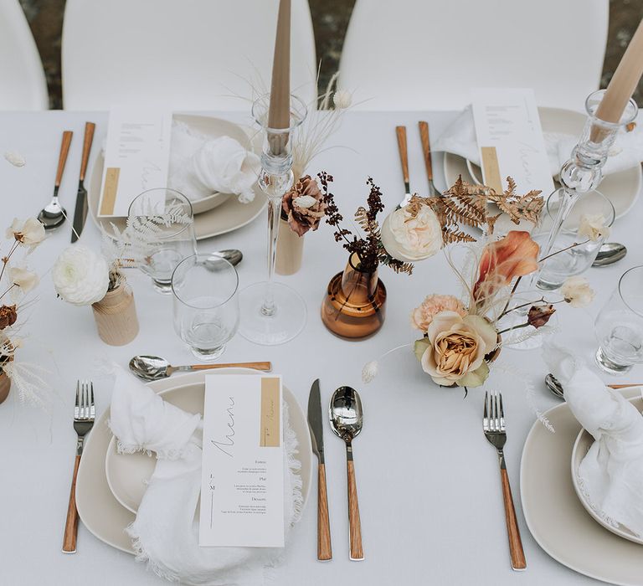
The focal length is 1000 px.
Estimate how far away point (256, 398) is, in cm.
114.2
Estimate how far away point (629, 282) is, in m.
1.214
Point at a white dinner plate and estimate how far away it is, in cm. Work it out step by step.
Location: (98, 445)
Endpoints: (76, 497), (292, 395)
Size in the image = √((292 − 76)² + (497 − 395)²) = 239 px
True size ≈ 26.8 cm
Depth = focal length × true size ÷ size in the image = 1000 × 26.8 ÷ 239 = 112.1 cm
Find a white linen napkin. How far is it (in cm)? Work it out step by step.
Location: (182, 491)
Endpoints: (116, 371), (249, 585)
Size in the image = √((249 − 116)² + (585 − 371)²) = 252 px
True size ≈ 27.4 cm
Depth = focal length × true size ÷ size in the image = 1000 × 27.4 ÷ 252 = 108.7 cm
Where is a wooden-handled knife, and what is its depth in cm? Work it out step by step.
Location: (321, 470)
Endpoints: (315, 382), (326, 559)
Size in the image = √((326 − 315)² + (559 − 382)²) = 177 px
True size ≈ 20.7 cm
Depth = focal length × true size ÷ size in the image = 1000 × 20.7 ÷ 177 = 116.9 cm
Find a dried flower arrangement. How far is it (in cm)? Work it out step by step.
Location: (486, 285)
Endpoints: (439, 384), (530, 192)
Size in the image = √((530 − 439)² + (384 − 192)²) = 212 px
True size ≈ 23.6 cm
Depth = focal length × true size ÷ size in the image = 1000 × 23.6 ÷ 212 = 111.3 cm
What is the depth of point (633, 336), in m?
1.241
